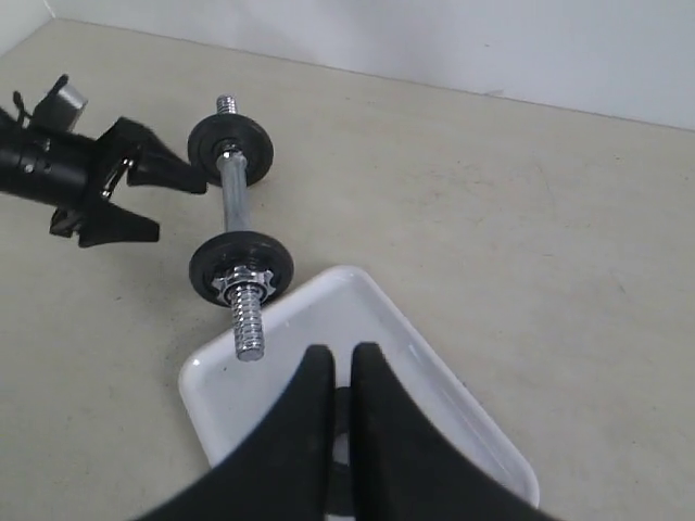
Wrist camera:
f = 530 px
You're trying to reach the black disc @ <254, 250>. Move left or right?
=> left
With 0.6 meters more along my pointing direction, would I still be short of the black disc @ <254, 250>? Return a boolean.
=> false
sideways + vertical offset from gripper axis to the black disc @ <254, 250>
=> left: 0.073 meters and down: 0.097 meters
